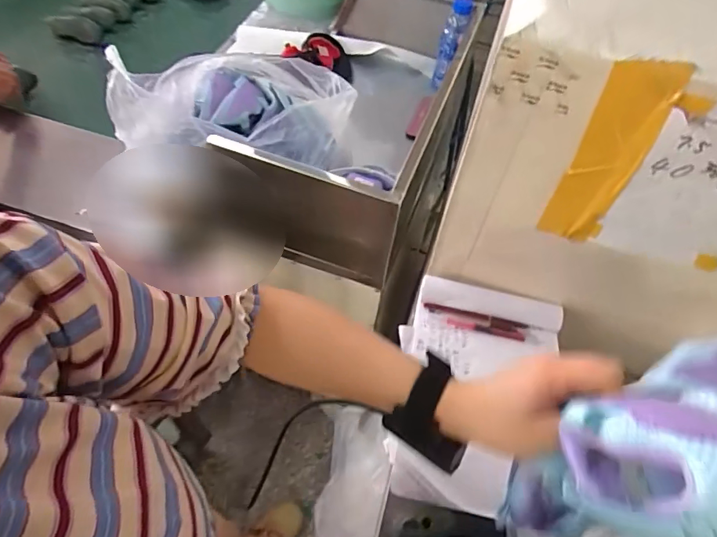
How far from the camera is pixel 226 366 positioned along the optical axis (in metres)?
0.367

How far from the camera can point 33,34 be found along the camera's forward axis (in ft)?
4.585

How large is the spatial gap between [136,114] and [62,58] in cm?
98.1

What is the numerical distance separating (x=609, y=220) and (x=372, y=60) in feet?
3.075

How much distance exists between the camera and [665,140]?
16.29 inches

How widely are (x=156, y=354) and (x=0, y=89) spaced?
1.077m

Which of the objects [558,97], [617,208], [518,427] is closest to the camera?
[518,427]

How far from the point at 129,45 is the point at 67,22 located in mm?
166

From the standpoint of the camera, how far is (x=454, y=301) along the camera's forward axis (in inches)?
25.13

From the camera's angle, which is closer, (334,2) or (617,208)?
(617,208)

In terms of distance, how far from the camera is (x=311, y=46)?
1.173 metres

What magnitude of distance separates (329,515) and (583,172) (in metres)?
0.749

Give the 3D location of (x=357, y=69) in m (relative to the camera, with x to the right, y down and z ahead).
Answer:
(-0.002, -0.557, 1.287)

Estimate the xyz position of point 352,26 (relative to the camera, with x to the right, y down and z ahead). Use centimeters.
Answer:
(-1.5, -65.6, 124.7)

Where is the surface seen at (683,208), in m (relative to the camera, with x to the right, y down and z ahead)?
(0.329, -0.061, 0.466)

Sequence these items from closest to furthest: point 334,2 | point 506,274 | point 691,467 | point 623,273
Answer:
point 691,467, point 623,273, point 506,274, point 334,2

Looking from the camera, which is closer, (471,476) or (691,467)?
(691,467)

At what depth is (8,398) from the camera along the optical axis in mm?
200

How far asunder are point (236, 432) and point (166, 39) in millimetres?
1243

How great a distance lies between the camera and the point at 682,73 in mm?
375

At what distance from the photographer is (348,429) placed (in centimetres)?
93.0

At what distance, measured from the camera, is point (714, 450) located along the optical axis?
19.1 cm
